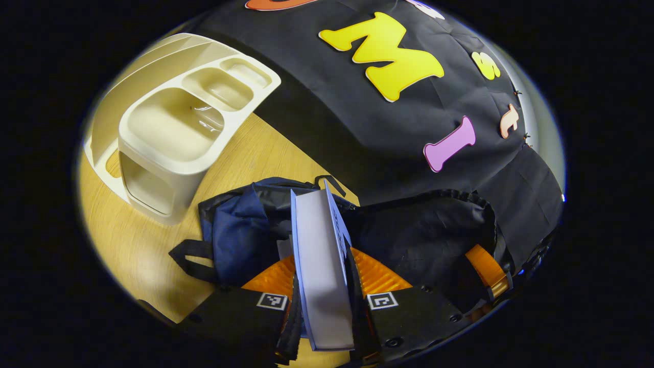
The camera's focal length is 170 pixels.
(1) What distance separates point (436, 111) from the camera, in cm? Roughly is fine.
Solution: I'd estimate 41 cm.
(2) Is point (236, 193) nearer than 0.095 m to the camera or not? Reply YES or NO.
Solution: NO
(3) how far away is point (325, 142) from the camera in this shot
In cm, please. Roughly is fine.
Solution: The camera is 51 cm from point (325, 142).
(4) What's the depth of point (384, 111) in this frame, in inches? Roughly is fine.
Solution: It's 17 in away.
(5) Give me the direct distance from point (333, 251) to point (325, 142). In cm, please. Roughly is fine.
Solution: I get 45 cm.
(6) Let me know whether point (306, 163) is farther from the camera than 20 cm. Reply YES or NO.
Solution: YES
